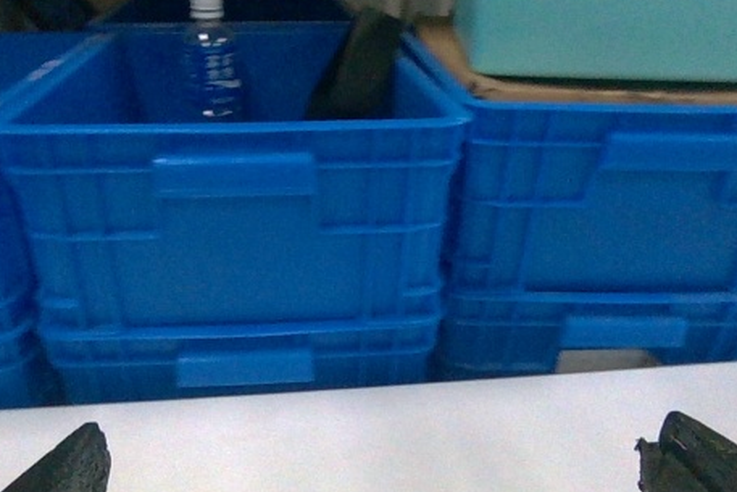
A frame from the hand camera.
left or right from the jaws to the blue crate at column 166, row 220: left
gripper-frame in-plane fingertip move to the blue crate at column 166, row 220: 0.114 meters to the left, 0.109 meters down
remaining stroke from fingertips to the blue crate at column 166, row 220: 0.337 meters
